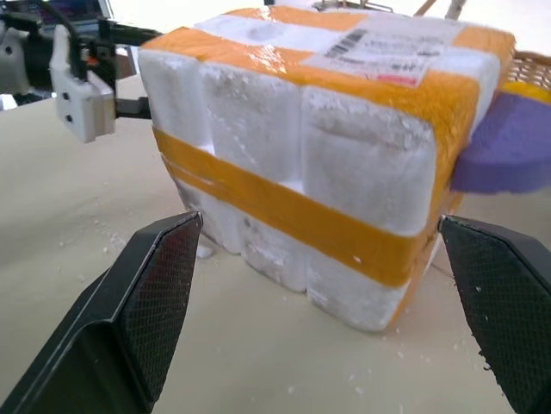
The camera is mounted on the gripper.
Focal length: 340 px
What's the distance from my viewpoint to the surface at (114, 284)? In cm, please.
6.3 centimeters
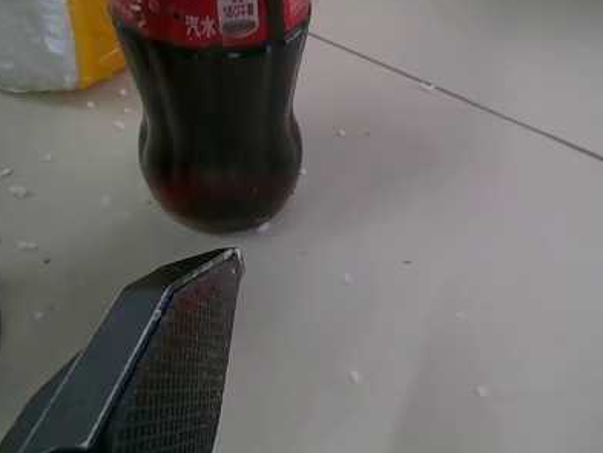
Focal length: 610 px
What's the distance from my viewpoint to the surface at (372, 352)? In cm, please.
20.2 centimeters
